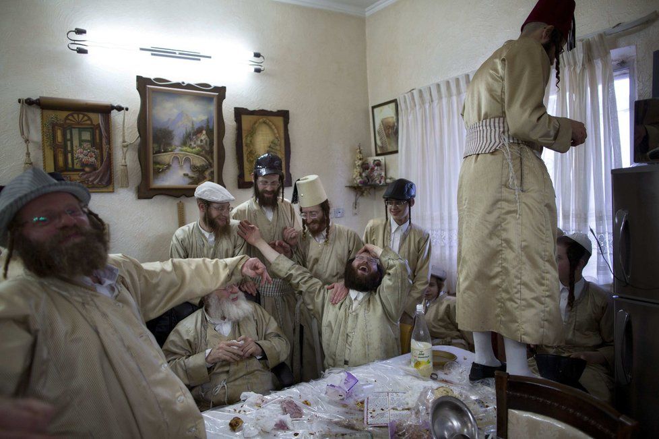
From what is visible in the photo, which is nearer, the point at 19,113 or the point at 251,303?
the point at 251,303

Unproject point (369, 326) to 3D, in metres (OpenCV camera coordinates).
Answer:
(0.25, 0.68, 2.68)

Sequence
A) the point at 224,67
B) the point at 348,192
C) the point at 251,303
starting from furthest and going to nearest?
the point at 348,192, the point at 224,67, the point at 251,303

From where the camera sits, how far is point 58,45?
12.2ft

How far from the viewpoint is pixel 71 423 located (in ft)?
4.30

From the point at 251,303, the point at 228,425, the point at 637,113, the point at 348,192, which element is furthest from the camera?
the point at 348,192

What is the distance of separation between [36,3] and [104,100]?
0.91 metres

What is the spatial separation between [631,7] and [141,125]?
4.08m

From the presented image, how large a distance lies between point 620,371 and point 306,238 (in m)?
2.24

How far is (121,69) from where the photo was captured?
13.1 feet

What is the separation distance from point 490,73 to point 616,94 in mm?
2188

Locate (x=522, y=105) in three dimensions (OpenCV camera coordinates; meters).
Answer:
(0.79, -0.47, 1.73)

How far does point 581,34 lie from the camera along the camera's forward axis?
3.33m

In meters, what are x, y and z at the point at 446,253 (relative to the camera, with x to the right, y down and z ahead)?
(1.22, 0.36, 4.41)

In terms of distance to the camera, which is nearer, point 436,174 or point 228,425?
point 228,425

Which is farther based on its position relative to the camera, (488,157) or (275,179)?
(275,179)

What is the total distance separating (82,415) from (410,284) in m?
1.98

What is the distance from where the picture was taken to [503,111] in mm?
1850

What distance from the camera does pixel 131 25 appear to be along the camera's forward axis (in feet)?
13.2

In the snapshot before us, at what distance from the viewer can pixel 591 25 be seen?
10.7ft

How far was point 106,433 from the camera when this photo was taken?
4.46 feet

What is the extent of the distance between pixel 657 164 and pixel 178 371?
279cm

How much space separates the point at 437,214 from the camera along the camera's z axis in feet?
14.8
